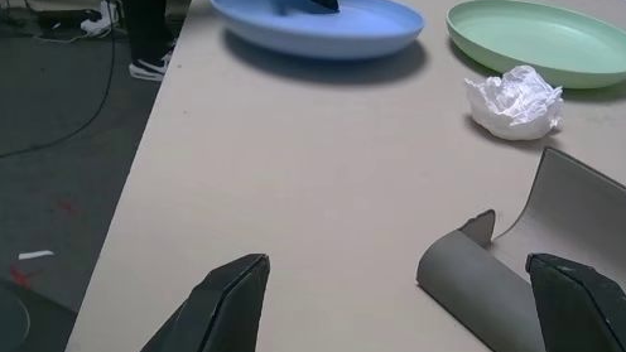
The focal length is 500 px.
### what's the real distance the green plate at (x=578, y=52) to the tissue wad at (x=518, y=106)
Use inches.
around 9.1 in

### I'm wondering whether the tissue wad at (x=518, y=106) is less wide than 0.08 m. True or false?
true

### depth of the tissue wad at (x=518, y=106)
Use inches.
around 13.3 in

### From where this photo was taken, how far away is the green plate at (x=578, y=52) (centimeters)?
around 50.8 cm

